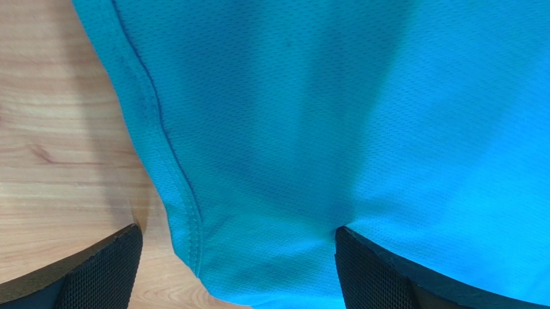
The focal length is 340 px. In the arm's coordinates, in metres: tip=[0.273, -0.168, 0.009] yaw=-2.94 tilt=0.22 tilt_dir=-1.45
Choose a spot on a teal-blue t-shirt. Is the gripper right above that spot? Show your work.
Teal-blue t-shirt: pixel (327, 114)
Where the gripper would land: (237, 232)
Gap right in the image ≈ 0.031 m
Gap up in the image ≈ 0.057 m
Image right, in the arm's axes = (cos(yaw), sin(yaw)) = (cos(-2.94), sin(-2.94)) = (-0.980, -0.200)
Image up, in the arm's axes = (-sin(yaw), cos(yaw)) = (0.200, -0.980)
Move = gap right × image right + gap up × image up = 0.031 × (-0.980, -0.200) + 0.057 × (0.200, -0.980) = (-0.019, -0.062) m
New position = tip + move = (0.273, -0.168) + (-0.019, -0.062) = (0.254, -0.230) m
Length of the move = √((-0.019)² + (-0.062)²) = 0.065 m
Lined up (within 0.02 m)? 0.065 ≥ 0.02, so no
